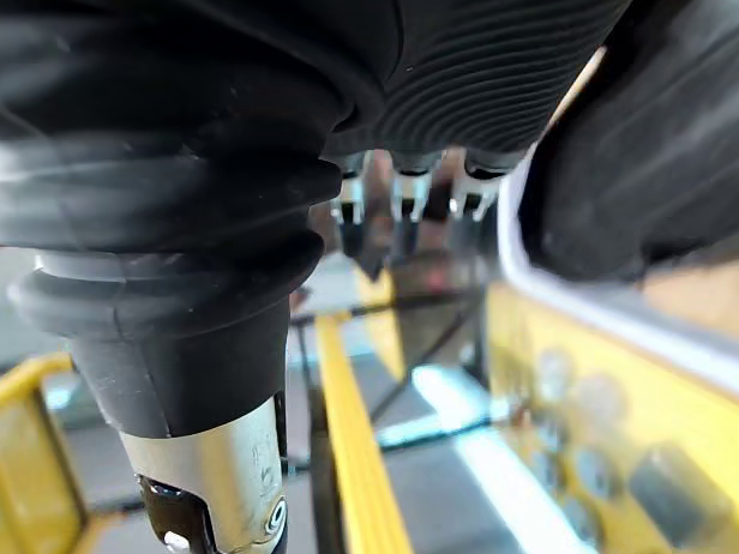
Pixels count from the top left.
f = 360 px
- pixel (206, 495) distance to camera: 7.3 cm.
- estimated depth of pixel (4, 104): 3.9 cm.
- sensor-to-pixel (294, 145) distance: 6.0 cm.
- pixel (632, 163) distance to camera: 20.4 cm.
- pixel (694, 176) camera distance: 17.9 cm.
